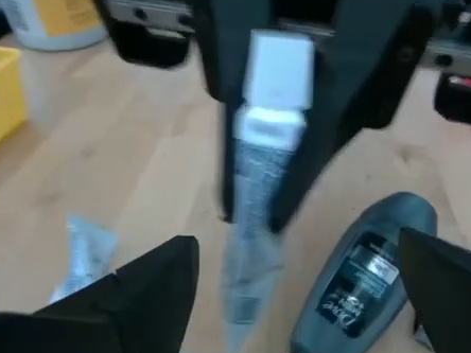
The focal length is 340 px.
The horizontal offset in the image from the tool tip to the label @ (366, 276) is 4 cm to the right.
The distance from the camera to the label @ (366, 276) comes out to 17 cm.
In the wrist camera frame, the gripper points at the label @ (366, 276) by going down.
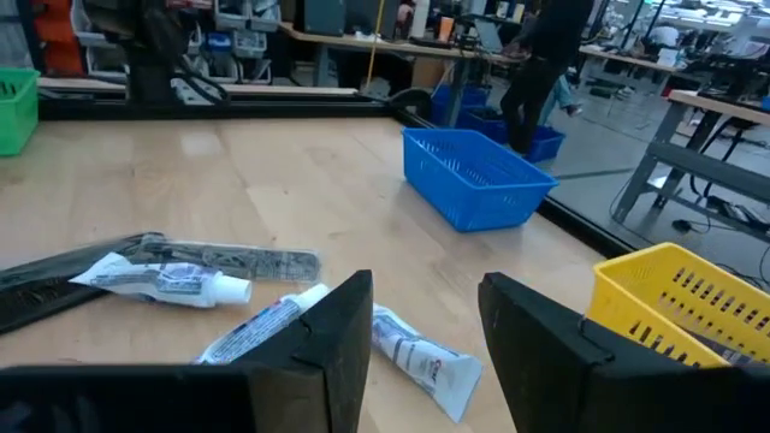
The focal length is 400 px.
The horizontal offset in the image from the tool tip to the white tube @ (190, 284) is 13 cm to the left.
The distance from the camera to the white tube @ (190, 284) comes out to 24 cm.
